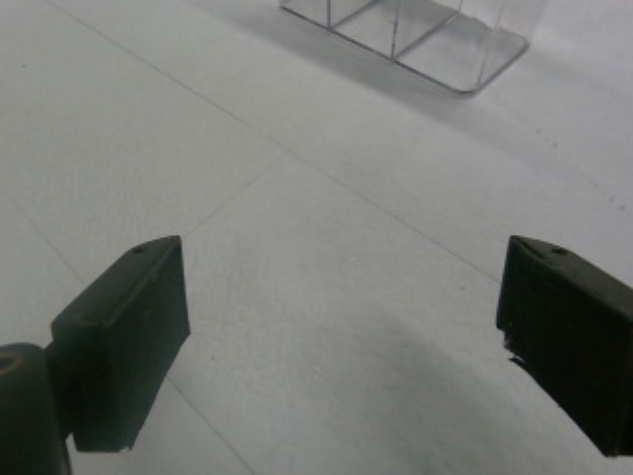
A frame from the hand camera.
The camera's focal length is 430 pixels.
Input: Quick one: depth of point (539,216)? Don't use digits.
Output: sixteen centimetres
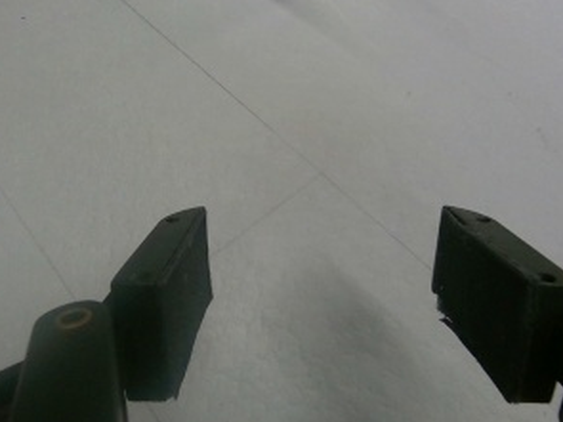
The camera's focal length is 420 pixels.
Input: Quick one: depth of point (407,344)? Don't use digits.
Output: thirteen centimetres
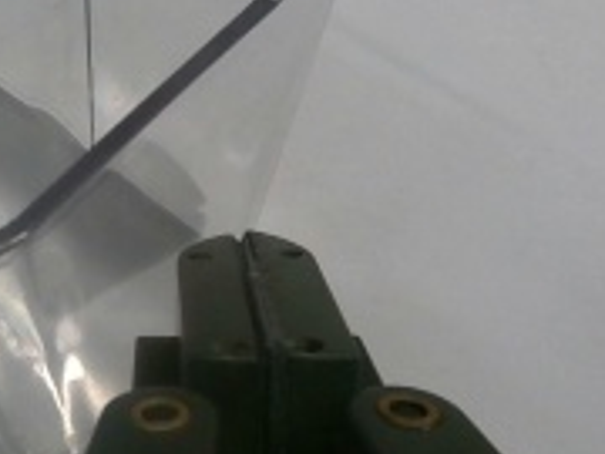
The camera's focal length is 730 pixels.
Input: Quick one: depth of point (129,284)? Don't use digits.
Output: fourteen centimetres
